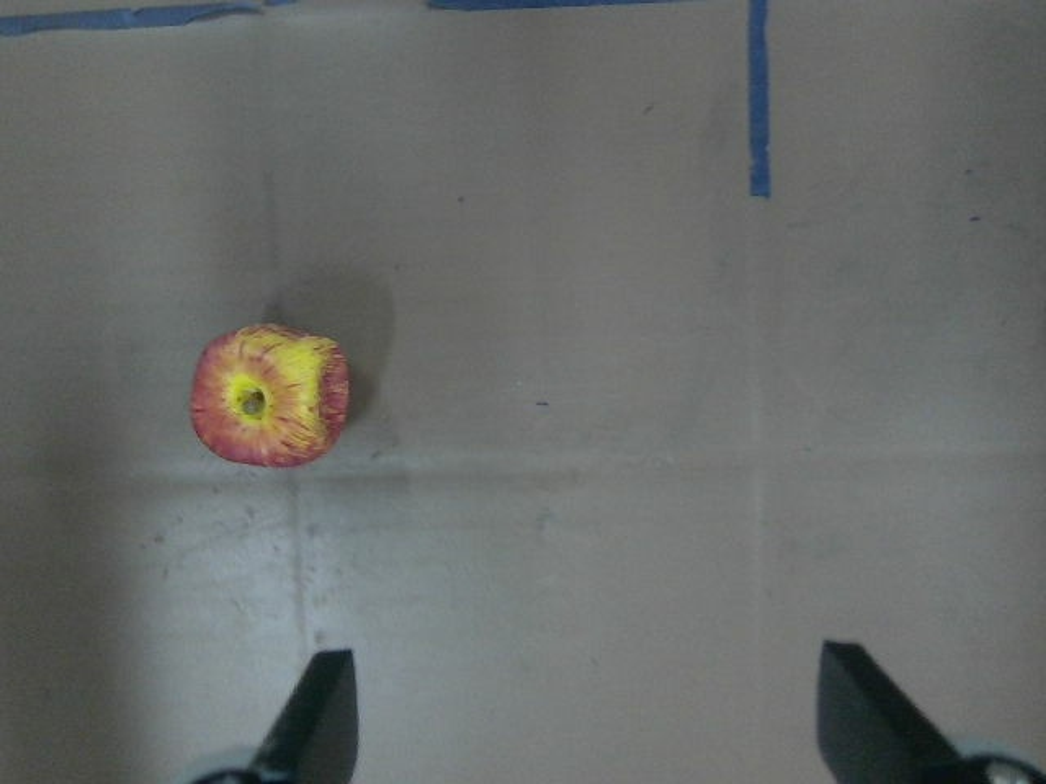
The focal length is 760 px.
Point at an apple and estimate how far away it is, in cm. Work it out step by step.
Location: (270, 384)
Edge pixels: (193, 380), (346, 411)
Span in the image = sqrt((346 - 193)**2 + (411 - 380)**2) = 156 px
Actual span ~ 6.9 cm
Depth = focal length * actual span / span in the image = 760 * 6.9 / 156 = 33.6 cm
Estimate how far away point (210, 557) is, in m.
0.406
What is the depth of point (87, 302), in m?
0.395
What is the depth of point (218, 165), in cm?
38.5
